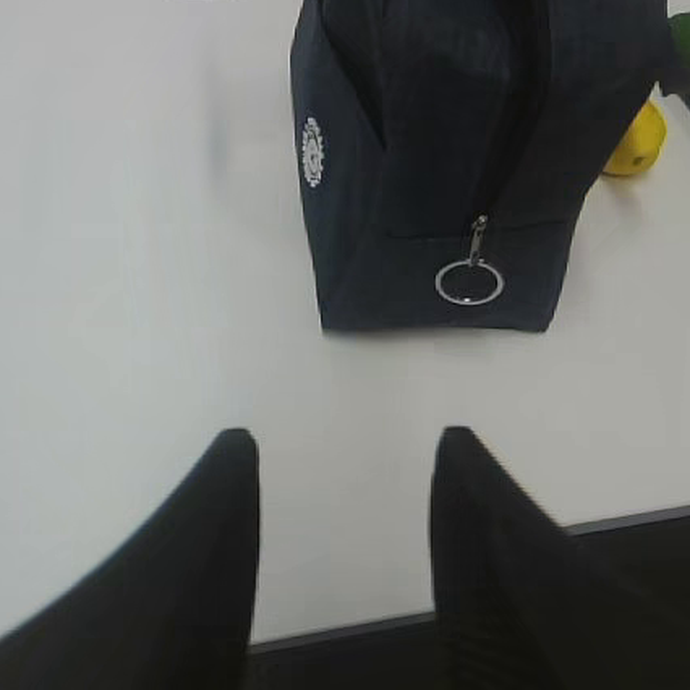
Prompt: how far forward must the claw go to be level with the lunch bag near 459,91
(in m)
Response: 0.203 meters.

Prompt: If I want the jaws centered on the lunch bag near 459,91 vertically in the wrist view, how far up or down do I go? (in m)
Response: Up by 0.029 meters.

Prompt: How far apart sideways are the gripper tips and the lunch bag near 459,91, and in what direction? (in m)
Response: Right by 0.044 meters.

